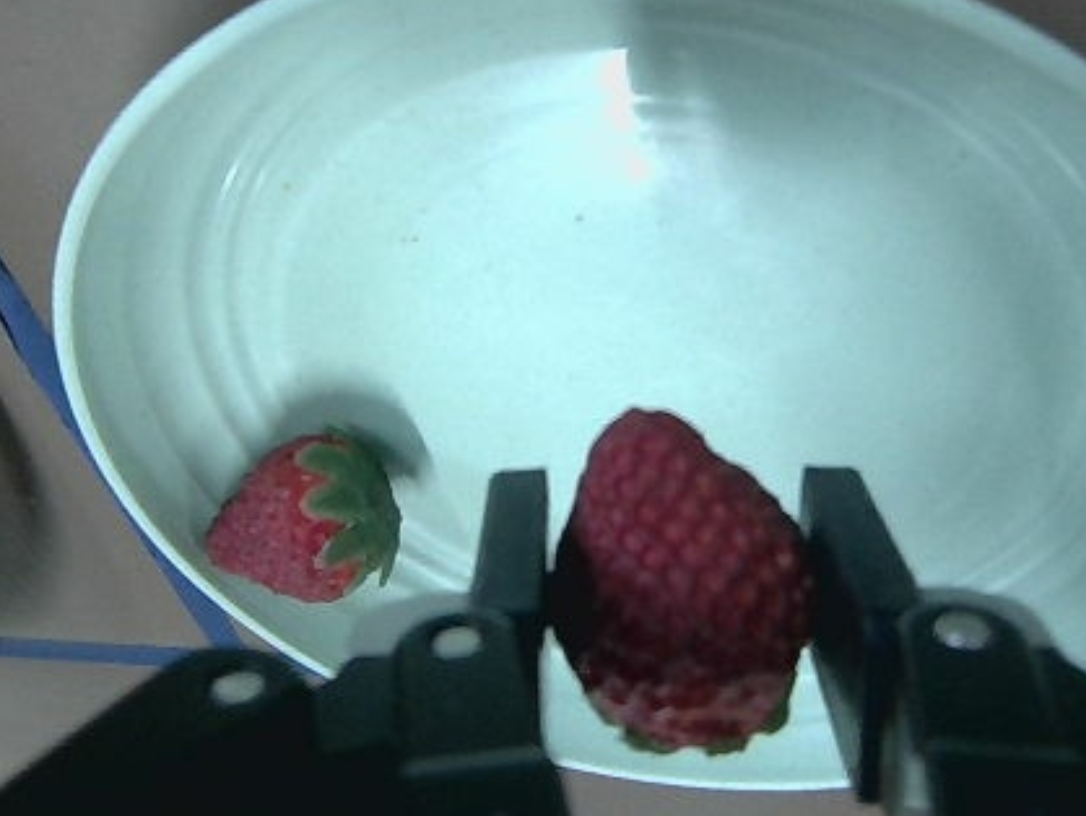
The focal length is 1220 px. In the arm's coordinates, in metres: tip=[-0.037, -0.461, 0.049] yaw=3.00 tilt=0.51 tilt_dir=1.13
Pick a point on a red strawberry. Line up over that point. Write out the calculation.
Red strawberry: pixel (684, 586)
Going straight down, the gripper lands at: (679, 533)
Error right in the image ≈ 0.003 m
Error up in the image ≈ 0.023 m (measured parallel to the ground, though from here the point appears below the landing spot)
Image right, in the arm's axes = (cos(yaw), sin(yaw)) = (cos(3.00), sin(3.00)) = (-0.990, 0.141)
Image up, in the arm's axes = (-sin(yaw), cos(yaw)) = (-0.141, -0.990)
Move = error right × image right + error up × image up = 0.003 × (-0.990, 0.141) + 0.023 × (-0.141, -0.990) = (-0.006, -0.022) m
New position = tip + move = (-0.037, -0.461) + (-0.006, -0.022) = (-0.043, -0.483) m
Length of the move = √((-0.006)² + (-0.022)²) = 0.023 m
Lined up to begin with (within 0.02 m)? 0.023 ≥ 0.02, so no
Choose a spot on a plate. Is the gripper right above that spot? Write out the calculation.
Plate: pixel (500, 188)
Going straight down, the gripper lands at: (679, 533)
Error right in the image ≈ -0.033 m
Error up in the image ≈ 0.019 m
Image right, in the arm's axes = (cos(yaw), sin(yaw)) = (cos(3.00), sin(3.00)) = (-0.990, 0.141)
Image up, in the arm's axes = (-sin(yaw), cos(yaw)) = (-0.141, -0.990)
Move = error right × image right + error up × image up = -0.033 × (-0.990, 0.141) + 0.019 × (-0.141, -0.990) = (0.030, -0.023) m
New position = tip + move = (-0.037, -0.461) + (0.030, -0.023) = (-0.007, -0.484) m
Length of the move = √(0.030² + (-0.023)²) = 0.038 m
Lined up (within 0.02 m)? 0.038 ≥ 0.02, so no
